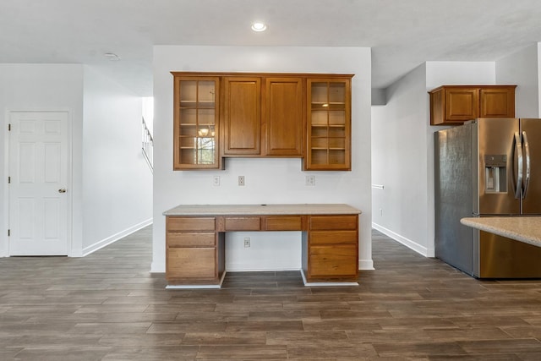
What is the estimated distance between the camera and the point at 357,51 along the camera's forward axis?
151 inches

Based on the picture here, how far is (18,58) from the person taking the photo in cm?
420

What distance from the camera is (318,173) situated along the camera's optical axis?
3826 mm

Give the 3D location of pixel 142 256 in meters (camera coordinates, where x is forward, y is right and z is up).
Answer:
(4.42, -1.87, -1.11)

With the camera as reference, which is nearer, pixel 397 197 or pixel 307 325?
pixel 307 325

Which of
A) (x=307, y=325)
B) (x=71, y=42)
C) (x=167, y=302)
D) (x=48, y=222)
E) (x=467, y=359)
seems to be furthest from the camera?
(x=48, y=222)

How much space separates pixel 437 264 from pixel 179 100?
152 inches

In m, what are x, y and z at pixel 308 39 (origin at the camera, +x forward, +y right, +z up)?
(3.60, 0.45, 1.67)

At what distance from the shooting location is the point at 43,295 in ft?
9.91

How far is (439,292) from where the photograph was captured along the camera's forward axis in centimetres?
309

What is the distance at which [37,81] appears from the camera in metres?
4.41

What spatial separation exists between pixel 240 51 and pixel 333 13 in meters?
1.26

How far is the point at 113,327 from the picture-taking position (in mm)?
2404

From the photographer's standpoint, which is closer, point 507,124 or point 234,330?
point 234,330

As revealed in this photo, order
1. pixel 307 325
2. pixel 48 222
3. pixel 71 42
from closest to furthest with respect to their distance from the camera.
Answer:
1. pixel 307 325
2. pixel 71 42
3. pixel 48 222

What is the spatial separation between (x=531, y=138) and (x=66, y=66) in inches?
239

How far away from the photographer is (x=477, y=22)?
3.23m

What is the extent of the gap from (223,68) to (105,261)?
3.04 meters

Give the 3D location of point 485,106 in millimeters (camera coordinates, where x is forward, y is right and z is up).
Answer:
(4047, 2868, 992)

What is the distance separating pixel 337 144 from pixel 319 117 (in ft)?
1.32

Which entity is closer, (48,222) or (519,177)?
(519,177)

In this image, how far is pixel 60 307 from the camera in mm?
2760

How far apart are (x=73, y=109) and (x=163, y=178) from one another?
6.40ft
